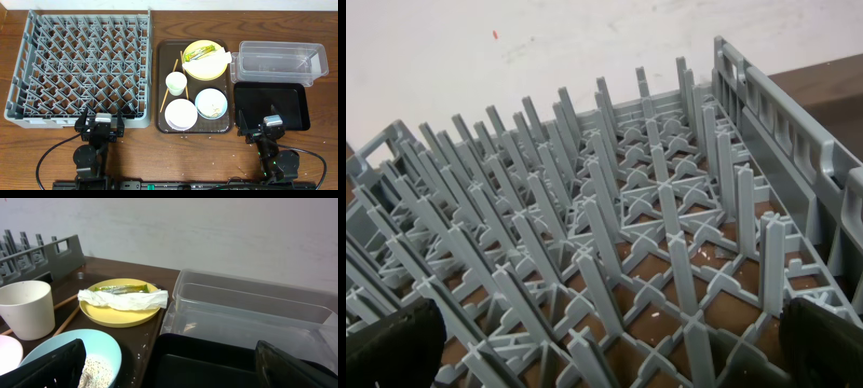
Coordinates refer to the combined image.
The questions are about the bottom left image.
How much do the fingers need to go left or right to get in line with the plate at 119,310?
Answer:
Left 0.109 metres
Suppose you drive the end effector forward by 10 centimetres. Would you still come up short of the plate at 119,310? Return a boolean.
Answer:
True
